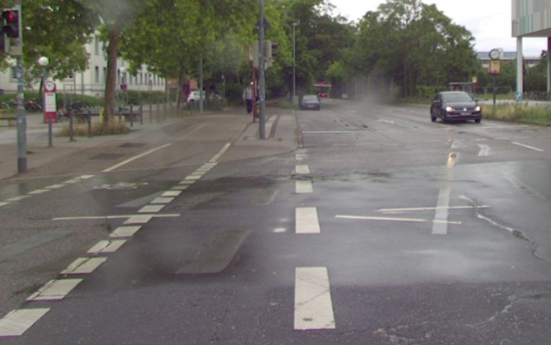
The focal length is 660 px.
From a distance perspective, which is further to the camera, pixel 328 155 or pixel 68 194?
pixel 328 155

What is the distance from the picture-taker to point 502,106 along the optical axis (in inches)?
1221

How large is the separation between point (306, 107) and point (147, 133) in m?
40.1

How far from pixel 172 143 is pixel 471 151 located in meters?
8.81

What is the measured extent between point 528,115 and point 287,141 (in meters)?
11.7

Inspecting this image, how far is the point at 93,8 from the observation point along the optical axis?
60.1 ft

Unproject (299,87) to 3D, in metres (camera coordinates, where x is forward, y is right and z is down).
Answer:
(72.29, 2.64, -9.07)

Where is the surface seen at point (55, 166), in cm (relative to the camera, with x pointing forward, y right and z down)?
(1417, -453, -16)

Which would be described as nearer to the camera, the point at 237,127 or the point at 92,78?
the point at 237,127

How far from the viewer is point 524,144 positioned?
15882mm

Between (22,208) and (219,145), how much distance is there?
6521mm

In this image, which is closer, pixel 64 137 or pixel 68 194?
pixel 68 194

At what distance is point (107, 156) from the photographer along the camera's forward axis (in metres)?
16.0

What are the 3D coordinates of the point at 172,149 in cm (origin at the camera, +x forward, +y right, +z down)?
(1730, -262, -59)

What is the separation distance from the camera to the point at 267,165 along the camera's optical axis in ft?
43.8

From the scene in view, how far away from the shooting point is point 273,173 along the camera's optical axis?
11.4m

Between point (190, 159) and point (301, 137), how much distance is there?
778cm

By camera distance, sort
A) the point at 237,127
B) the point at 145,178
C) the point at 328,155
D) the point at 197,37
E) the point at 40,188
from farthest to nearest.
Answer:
the point at 197,37 > the point at 237,127 > the point at 328,155 > the point at 145,178 > the point at 40,188

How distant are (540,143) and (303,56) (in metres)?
56.1

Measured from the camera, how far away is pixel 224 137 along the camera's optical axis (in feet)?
71.4

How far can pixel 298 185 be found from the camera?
32.5 ft

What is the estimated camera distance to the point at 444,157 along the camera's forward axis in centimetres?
1334

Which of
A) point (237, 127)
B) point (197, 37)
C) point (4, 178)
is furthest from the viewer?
point (197, 37)
